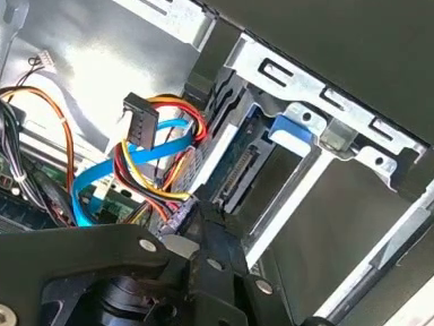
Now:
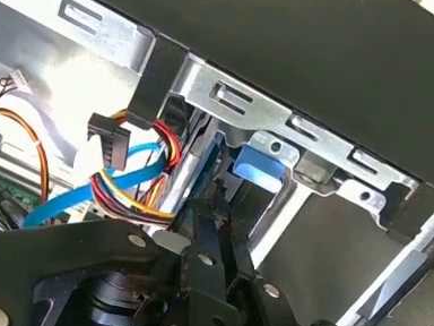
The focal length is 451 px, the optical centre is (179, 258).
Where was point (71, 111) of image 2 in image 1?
[94, 91]
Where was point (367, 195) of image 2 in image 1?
[381, 160]
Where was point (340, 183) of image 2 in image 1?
[356, 152]
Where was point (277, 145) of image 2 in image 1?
[308, 115]
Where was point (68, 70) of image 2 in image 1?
[91, 52]
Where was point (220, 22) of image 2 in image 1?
[273, 7]
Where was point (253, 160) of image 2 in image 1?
[286, 128]
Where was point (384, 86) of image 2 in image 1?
[403, 65]
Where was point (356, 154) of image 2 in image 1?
[376, 123]
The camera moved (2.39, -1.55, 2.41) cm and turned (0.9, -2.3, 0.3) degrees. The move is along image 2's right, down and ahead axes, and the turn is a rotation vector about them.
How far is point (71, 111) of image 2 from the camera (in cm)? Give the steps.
In image 1: (94, 91)
Lens distortion: small
Corrected for the turn = (94, 91) rotated by (-0.9, 2.3, -0.3) degrees = (112, 100)
Shift in x = 112 − 71 = 41 px
Pixels from centre = 112 − 179 = -67 px
Depth = (focal length × move right − pixels from centre × move ahead) / shift = (451 × 2.39 − (-67) × 2.41) / 41 = (1077.89 − (-161.47)) / 41 = 1239.36 / 41 = 30.2 cm
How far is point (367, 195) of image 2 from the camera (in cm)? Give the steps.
In image 1: (381, 160)
Lens distortion: small
Corrected for the turn = (381, 160) rotated by (-0.9, 2.3, -0.3) degrees = (402, 164)
Shift in x = 402 − 367 = 35 px
Pixels from centre = 402 − 179 = 223 px
Depth = (focal length × move right − pixels from centre × move ahead) / shift = (451 × 2.39 − 223 × 2.41) / 35 = (1077.89 − 537.43) / 35 = 540.46 / 35 = 15.4 cm
